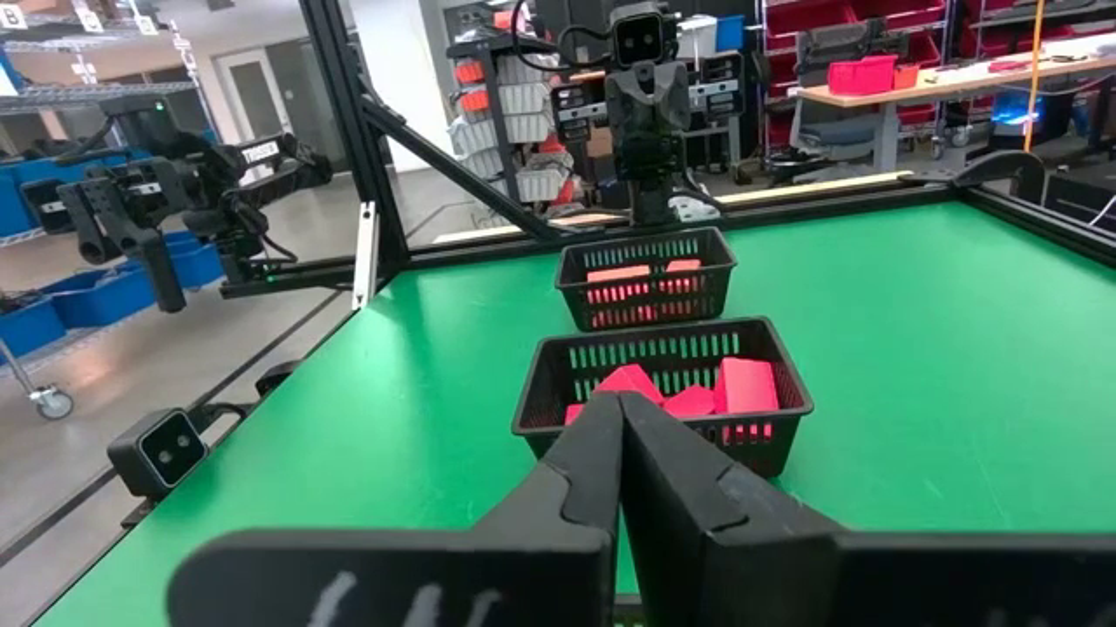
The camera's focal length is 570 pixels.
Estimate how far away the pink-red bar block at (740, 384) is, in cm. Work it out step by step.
Physical size ≈ 3.1 cm
Edges: (715, 387), (772, 382)
Apparent size = √((772 - 715)² + (387 - 382)²) = 57 px
Distance from the camera = focal length × physical size / apparent size = 570 × 3.1 / 57 = 31.0 cm
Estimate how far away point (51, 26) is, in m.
2.481
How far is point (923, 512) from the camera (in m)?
0.267
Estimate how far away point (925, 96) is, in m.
1.955
